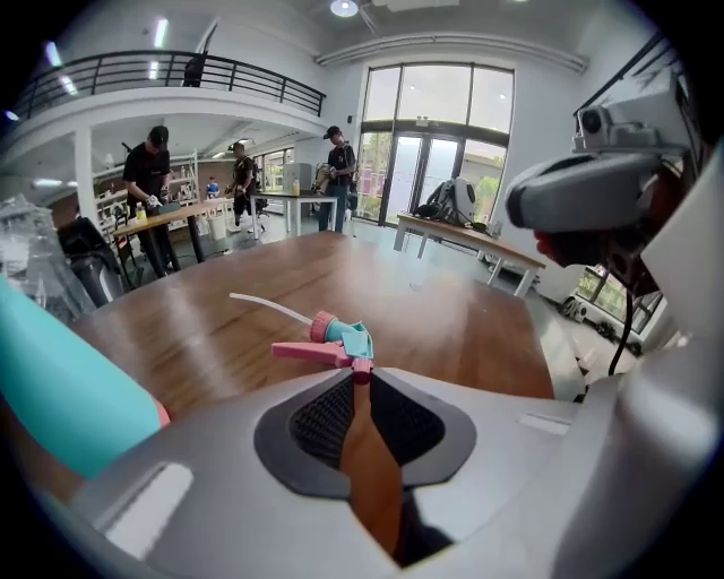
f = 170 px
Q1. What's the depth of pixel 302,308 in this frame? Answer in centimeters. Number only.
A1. 21

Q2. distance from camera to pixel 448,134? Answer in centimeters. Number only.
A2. 265

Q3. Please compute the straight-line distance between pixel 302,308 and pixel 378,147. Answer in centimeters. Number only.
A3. 480

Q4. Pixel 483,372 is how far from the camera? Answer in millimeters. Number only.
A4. 154

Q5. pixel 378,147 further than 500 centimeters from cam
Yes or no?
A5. no

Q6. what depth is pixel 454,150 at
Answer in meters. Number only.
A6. 2.80

